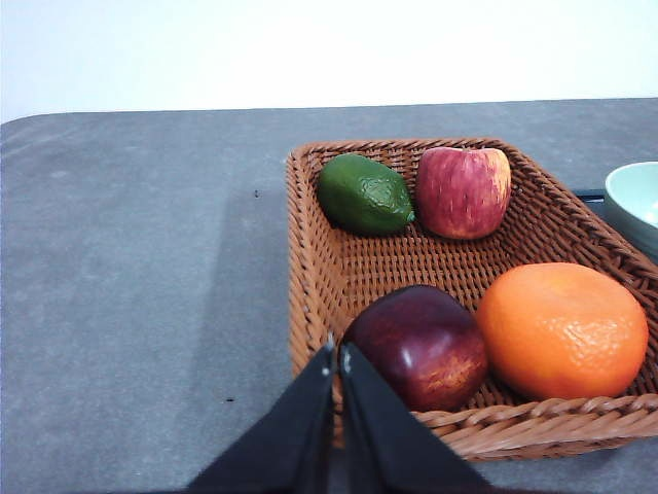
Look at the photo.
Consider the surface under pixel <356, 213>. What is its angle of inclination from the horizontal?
90 deg
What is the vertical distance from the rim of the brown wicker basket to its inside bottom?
6 centimeters
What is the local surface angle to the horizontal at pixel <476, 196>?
71 deg
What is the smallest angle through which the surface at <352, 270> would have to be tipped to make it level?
3 deg
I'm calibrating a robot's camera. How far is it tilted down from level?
33 deg
